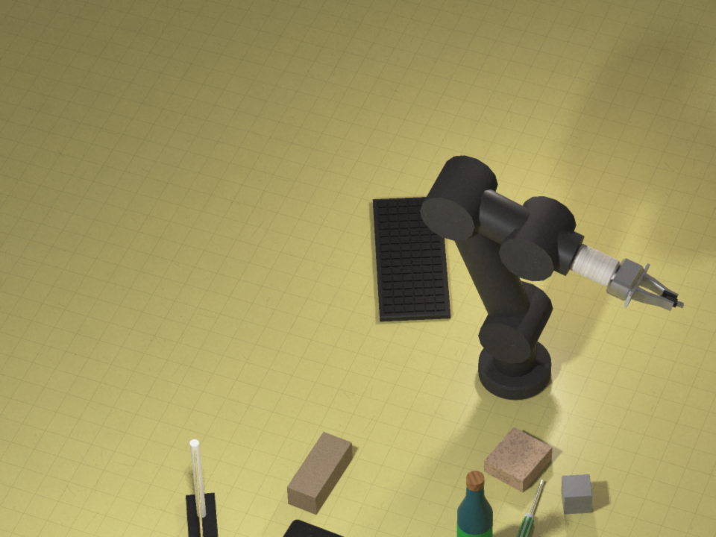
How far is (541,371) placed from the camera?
212.07 inches

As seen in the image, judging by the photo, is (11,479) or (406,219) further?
(406,219)

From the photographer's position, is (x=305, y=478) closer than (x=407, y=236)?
Yes

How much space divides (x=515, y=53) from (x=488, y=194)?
0.919 m

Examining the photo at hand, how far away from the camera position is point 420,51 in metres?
6.003

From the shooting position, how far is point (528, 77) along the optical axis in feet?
19.510

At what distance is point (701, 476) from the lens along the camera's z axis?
17.262 feet

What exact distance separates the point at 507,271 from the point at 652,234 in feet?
1.715

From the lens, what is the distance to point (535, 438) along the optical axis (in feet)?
17.341

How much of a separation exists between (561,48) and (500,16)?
154 millimetres

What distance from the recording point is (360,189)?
5.751 meters

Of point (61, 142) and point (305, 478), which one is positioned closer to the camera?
point (305, 478)

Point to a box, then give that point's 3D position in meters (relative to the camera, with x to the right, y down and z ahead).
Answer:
(517, 459), at (0.279, 0.333, 5.255)

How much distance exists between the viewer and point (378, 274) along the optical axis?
558.4cm

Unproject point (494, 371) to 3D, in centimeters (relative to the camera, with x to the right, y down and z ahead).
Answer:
(24.4, 18.4, 538.9)

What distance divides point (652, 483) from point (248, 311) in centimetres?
82.6

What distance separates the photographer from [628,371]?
542.8 centimetres

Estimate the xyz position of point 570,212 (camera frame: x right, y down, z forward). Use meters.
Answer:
(0.362, -0.095, 5.153)

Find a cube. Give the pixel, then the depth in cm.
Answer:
(576,494), 518.2 cm
